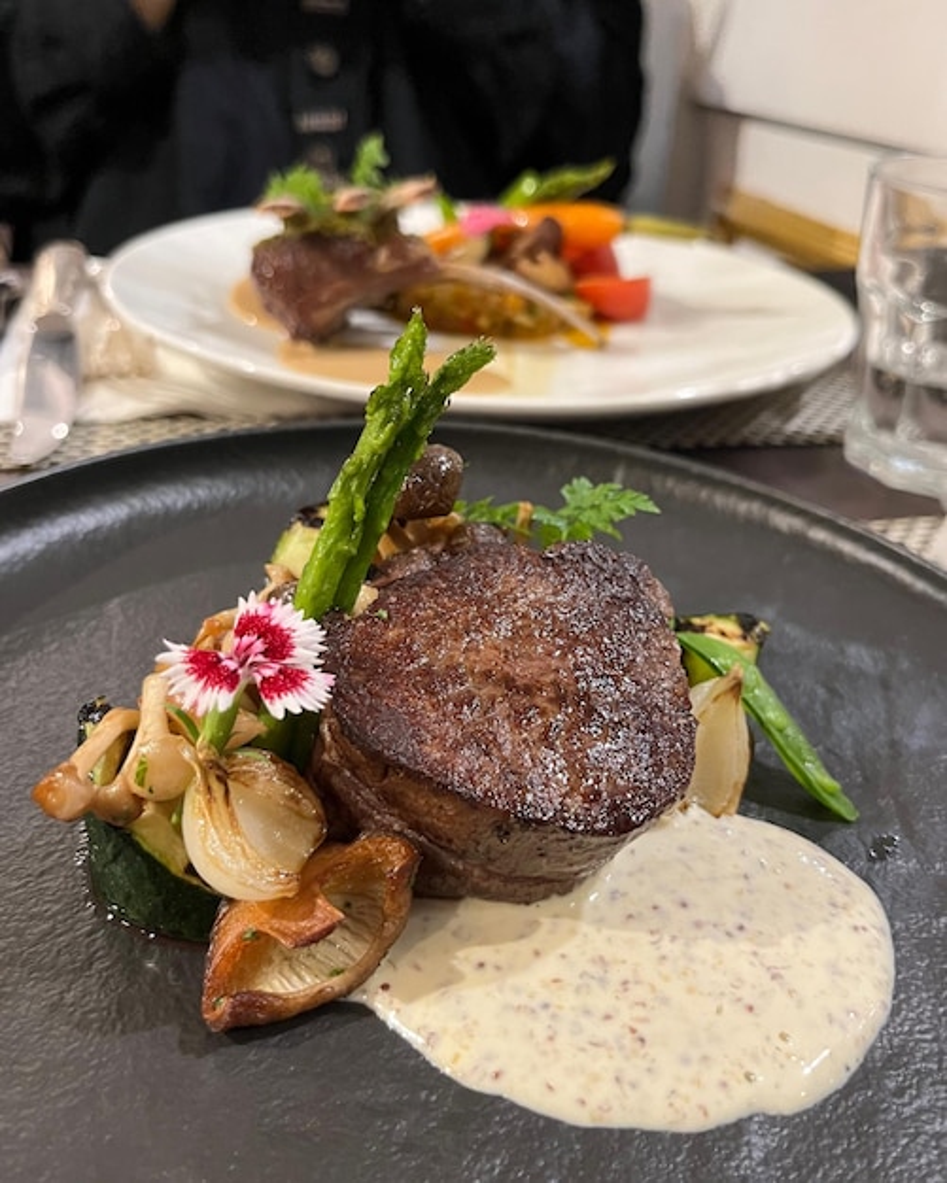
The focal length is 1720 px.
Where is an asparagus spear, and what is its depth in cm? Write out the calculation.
Location: (371, 494)
Edge pixels: (269, 747), (424, 324)
Apparent size = sqrt((424 - 269)^2 + (747 - 324)^2) = 451 px
True size: about 9.1 cm
Distance from the camera = focal length * true size / apparent size = 1720 * 9.1 / 451 = 34.7 cm
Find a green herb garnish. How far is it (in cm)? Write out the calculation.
Location: (566, 518)
Edge pixels: (467, 520), (656, 507)
Apparent size = sqrt((656 - 467)^2 + (520 - 507)^2) = 189 px
True size: about 4.5 cm
Distance from the camera = focal length * true size / apparent size = 1720 * 4.5 / 189 = 41.0 cm
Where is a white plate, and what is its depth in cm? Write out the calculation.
Location: (532, 380)
Edge pixels: (112, 301), (849, 346)
Apparent size = sqrt((849 - 112)^2 + (346 - 301)^2) = 738 px
True size: about 26.8 cm
Distance from the camera = focal length * true size / apparent size = 1720 * 26.8 / 738 = 62.5 cm
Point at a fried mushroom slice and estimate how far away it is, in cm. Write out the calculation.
Location: (309, 936)
Edge pixels: (203, 1017), (416, 853)
Apparent size = sqrt((416 - 203)^2 + (1017 - 853)^2) = 269 px
True size: about 5.2 cm
Distance from the camera = focal length * true size / apparent size = 1720 * 5.2 / 269 = 33.2 cm
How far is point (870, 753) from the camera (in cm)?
39.3
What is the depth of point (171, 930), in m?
0.339
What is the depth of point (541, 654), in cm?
35.5
